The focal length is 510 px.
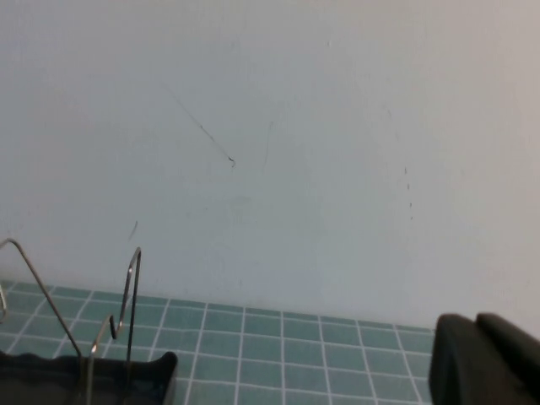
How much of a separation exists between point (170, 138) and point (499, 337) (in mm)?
507

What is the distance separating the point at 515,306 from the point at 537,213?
12.7 centimetres

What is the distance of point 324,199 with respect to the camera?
1.945ft

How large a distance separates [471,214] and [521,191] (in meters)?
0.058

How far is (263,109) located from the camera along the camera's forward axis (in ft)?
1.816

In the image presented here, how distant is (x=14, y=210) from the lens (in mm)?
612

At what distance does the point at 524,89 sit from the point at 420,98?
0.106 metres

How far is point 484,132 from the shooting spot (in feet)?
1.828

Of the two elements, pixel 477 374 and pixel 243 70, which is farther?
pixel 243 70

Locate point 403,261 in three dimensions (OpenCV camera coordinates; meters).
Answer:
(0.164, 0.058, 0.622)

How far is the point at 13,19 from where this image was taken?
528 mm

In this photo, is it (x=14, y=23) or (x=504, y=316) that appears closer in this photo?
(x=14, y=23)

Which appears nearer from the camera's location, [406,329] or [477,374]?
[477,374]

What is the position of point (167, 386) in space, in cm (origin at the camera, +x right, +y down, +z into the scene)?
(-9.7, 16.5, 49.4)

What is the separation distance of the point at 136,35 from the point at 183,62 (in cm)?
5.4

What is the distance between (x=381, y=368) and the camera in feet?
1.878

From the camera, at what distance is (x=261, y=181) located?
1.923ft

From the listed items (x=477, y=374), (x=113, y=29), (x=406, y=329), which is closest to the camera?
(x=477, y=374)

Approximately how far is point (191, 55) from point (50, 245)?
29.1 centimetres

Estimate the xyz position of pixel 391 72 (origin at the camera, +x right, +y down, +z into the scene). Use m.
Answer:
(0.127, -0.147, 0.534)

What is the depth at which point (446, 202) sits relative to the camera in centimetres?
59.0

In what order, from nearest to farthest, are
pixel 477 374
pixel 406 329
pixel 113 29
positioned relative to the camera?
pixel 477 374
pixel 113 29
pixel 406 329

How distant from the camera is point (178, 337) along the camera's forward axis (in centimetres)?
57.5
